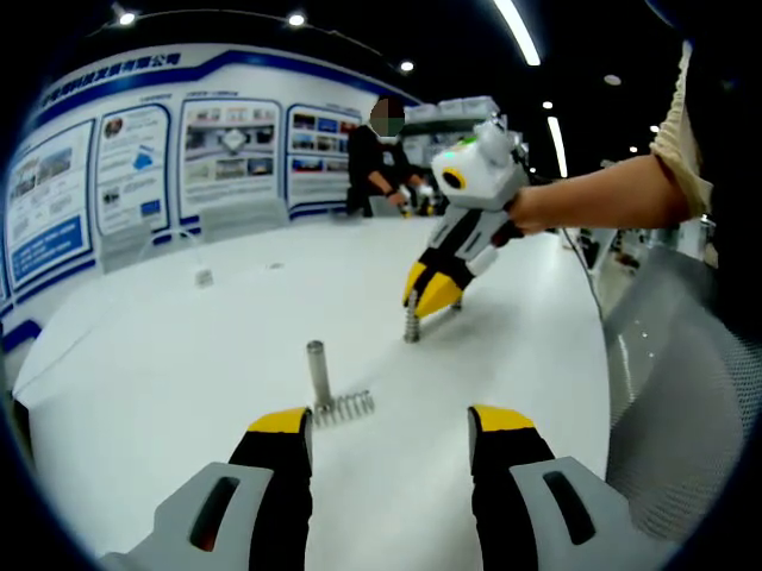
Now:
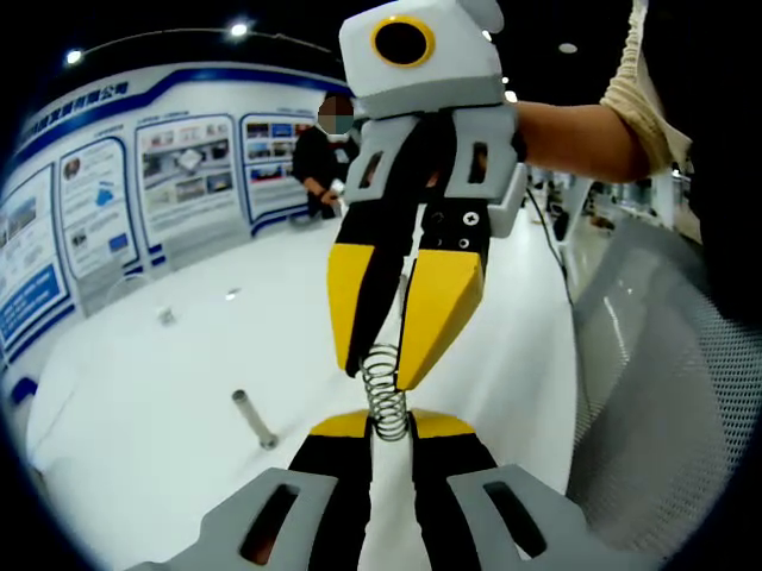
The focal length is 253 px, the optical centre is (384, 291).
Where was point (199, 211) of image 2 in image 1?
[236, 191]
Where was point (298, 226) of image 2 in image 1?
[338, 220]
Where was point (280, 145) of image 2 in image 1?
[324, 140]
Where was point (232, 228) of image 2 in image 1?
[269, 213]
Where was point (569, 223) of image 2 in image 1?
[599, 253]
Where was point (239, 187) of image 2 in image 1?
[279, 174]
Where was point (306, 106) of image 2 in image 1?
[355, 105]
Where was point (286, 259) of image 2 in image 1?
[329, 247]
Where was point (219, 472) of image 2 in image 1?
hidden
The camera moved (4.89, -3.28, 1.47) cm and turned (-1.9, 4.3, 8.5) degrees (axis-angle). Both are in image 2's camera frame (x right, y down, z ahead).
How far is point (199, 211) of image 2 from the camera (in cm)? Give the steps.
Same point in image 1: (236, 191)
Lens distortion: too large to triangulate
Depth ≈ 159.7 cm
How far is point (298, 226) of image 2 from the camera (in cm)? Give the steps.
Same point in image 1: (338, 220)
Lens distortion: small
Without the rotation = (338, 220) rotated by (1.9, -4.3, -8.5) degrees = (307, 219)
Shift in x = 307 - 298 = 9 px, too small to triangulate
Depth ≈ 105.8 cm
